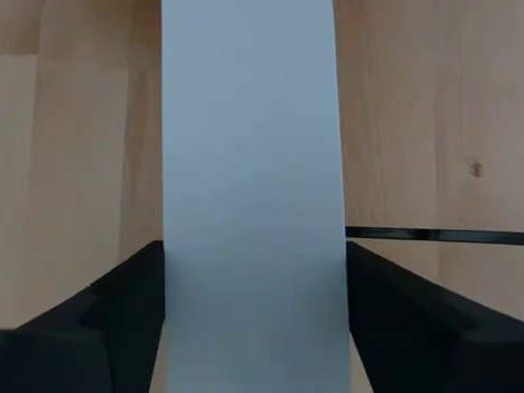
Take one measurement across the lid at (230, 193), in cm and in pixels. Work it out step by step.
True size ≈ 4.9 cm
Opposite edges: (163, 194), (343, 192)
Apparent size = √((343 − 163)² + (194 − 192)²) = 180 px
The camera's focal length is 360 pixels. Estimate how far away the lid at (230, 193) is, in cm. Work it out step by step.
Depth = focal length × true size / apparent size = 360 × 4.9 / 180 = 9.8 cm
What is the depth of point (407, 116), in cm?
15.2
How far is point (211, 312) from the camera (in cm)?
9.4
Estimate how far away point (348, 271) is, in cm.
9.2
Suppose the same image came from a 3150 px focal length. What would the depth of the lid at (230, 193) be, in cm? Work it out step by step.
Depth = focal length × true size / apparent size = 3150 × 4.9 / 180 = 85.8 cm
